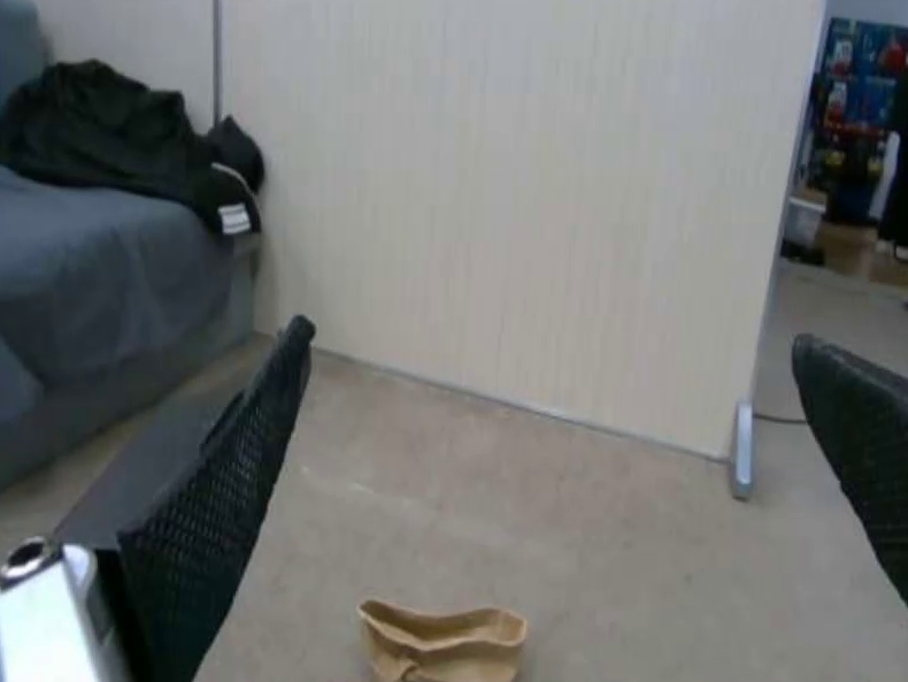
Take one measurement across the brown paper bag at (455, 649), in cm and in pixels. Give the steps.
Actual size: about 18.2 cm
Edges: (365, 644), (519, 654)
Size in the image = sqrt((519 - 365)^2 + (654 - 644)^2) = 154 px
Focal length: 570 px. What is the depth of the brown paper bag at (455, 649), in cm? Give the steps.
Depth = focal length * actual size / size in the image = 570 * 18.2 / 154 = 67.4 cm
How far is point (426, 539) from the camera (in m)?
0.901
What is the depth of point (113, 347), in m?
0.934
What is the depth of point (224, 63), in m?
1.318
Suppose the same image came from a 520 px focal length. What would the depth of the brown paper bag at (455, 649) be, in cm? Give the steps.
Depth = focal length * actual size / size in the image = 520 * 18.2 / 154 = 61.5 cm
